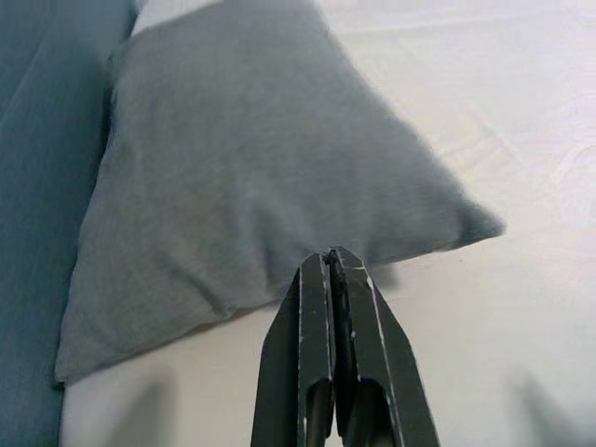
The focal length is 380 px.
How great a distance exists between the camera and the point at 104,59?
0.401 m

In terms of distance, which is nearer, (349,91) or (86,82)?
(349,91)

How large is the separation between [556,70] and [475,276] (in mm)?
324

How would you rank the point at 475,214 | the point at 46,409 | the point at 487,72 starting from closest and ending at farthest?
the point at 475,214, the point at 46,409, the point at 487,72

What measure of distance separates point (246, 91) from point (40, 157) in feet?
0.513

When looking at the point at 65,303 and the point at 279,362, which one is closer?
the point at 279,362

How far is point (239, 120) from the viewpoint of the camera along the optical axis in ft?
0.777

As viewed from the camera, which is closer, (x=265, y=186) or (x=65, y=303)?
(x=265, y=186)

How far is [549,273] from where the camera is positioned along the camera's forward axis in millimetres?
257

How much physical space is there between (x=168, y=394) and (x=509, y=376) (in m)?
0.201

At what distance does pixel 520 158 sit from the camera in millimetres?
335

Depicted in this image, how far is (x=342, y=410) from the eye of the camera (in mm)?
70

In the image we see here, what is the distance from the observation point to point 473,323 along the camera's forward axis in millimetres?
238

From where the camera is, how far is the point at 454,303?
0.811 feet

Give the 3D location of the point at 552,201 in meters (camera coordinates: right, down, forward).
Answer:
(0.200, -0.018, 0.299)

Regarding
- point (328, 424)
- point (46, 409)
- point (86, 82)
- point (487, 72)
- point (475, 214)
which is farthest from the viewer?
point (487, 72)

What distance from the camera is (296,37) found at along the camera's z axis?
11.56 inches

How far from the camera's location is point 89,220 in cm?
24.8

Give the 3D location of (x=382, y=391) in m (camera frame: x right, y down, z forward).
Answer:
(0.013, 0.028, 0.063)

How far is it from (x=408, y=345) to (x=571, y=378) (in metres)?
0.208

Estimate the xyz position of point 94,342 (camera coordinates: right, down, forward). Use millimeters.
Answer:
(-127, 73, 230)

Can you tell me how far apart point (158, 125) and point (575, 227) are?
0.310 m

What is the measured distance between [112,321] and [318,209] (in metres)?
0.141
